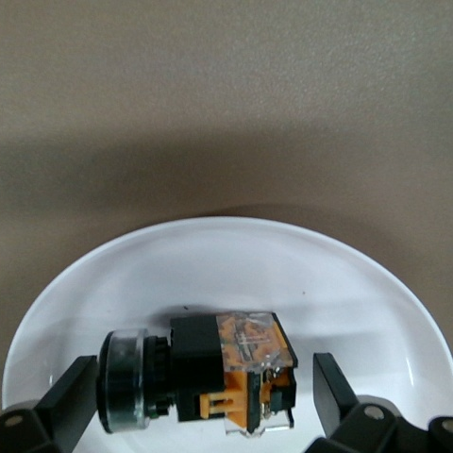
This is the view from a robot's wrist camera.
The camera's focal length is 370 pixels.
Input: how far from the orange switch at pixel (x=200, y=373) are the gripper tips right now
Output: 46 millimetres
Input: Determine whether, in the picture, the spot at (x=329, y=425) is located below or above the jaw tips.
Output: below
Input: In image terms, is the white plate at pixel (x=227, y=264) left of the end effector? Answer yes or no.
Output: no
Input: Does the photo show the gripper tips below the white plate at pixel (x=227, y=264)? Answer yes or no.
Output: yes
